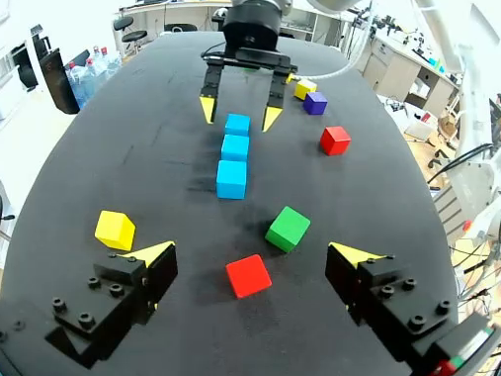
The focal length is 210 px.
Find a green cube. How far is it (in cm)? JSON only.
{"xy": [288, 228], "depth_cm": 18.4}
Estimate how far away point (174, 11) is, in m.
2.272
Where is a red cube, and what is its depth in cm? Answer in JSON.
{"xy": [248, 274], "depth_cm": 15.5}
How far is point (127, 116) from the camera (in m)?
0.306
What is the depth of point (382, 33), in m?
1.506
